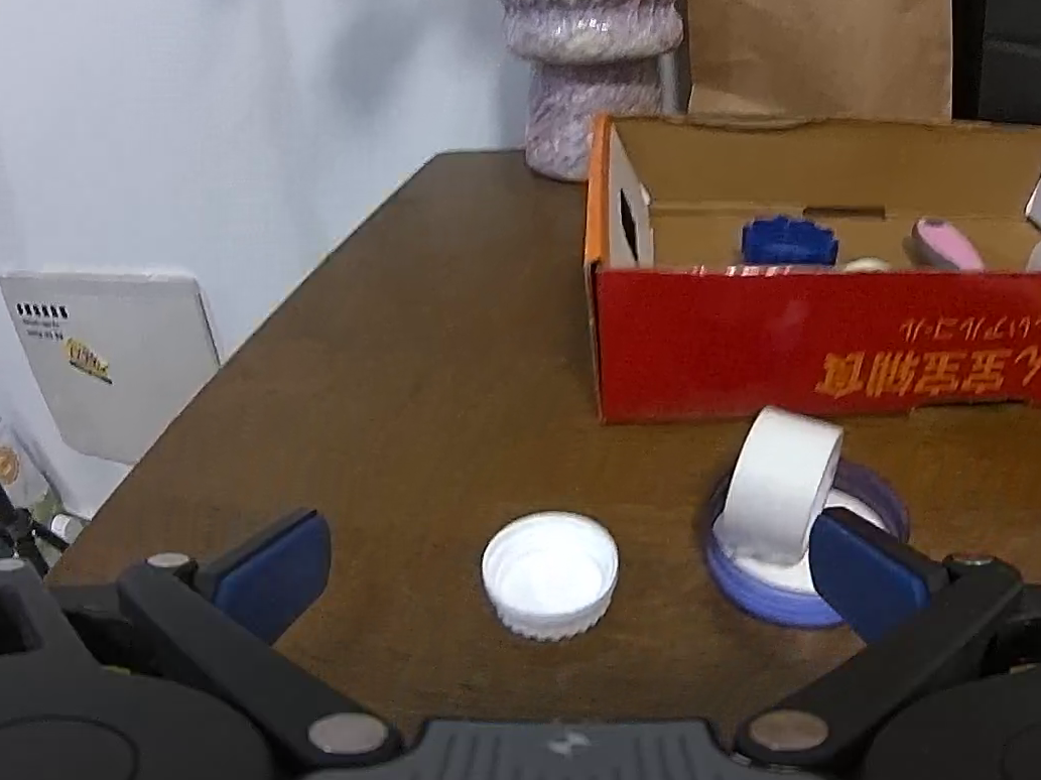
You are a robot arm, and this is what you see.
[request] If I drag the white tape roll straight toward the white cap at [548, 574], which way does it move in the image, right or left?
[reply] Left
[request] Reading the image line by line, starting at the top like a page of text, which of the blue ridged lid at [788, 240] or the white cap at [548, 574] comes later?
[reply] The white cap
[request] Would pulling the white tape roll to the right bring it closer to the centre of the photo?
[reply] No
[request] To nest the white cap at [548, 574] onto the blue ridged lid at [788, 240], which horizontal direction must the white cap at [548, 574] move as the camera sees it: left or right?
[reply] Right
